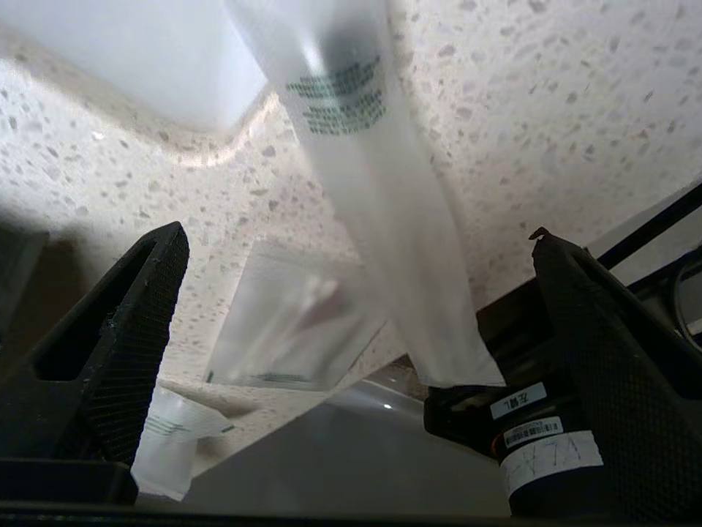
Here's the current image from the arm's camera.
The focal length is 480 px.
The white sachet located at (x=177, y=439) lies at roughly 26 cm from the camera.
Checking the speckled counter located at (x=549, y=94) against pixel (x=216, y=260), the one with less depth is the speckled counter located at (x=549, y=94).
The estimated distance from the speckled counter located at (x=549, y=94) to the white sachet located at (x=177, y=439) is 24 cm.
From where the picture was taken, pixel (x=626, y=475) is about 9 cm away.
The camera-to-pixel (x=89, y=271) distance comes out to 18 cm.
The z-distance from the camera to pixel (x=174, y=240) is 12 cm.
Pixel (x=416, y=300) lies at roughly 19 cm from the camera.
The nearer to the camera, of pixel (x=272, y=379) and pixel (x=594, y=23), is pixel (x=594, y=23).
